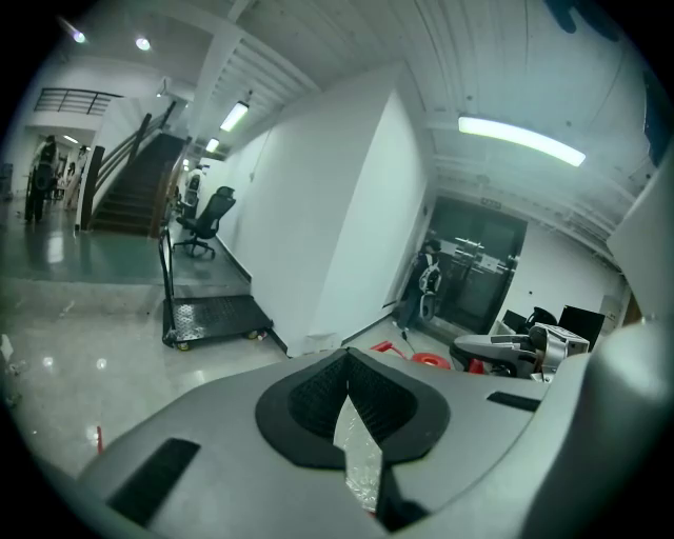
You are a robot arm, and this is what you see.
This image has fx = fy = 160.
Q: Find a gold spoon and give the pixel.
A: Gold spoon not found.
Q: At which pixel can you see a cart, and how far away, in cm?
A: (211, 314), 120 centimetres
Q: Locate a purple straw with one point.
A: No purple straw in this image.
